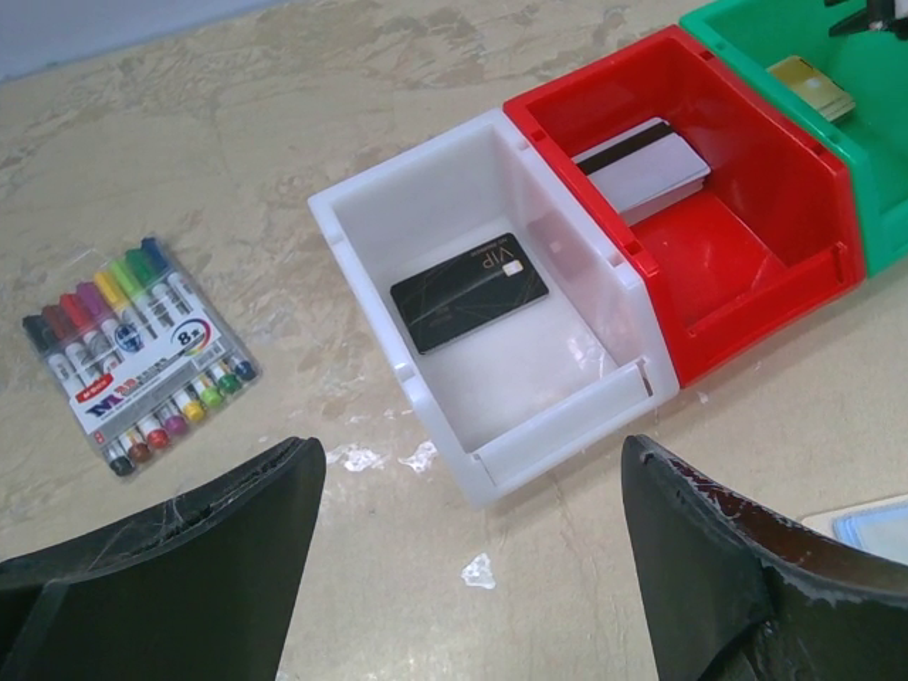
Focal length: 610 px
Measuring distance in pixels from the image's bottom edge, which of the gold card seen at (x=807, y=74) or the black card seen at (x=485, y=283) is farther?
the gold card
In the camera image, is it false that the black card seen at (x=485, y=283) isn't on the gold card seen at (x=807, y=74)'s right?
no
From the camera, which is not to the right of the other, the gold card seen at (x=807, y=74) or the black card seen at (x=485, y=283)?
the black card
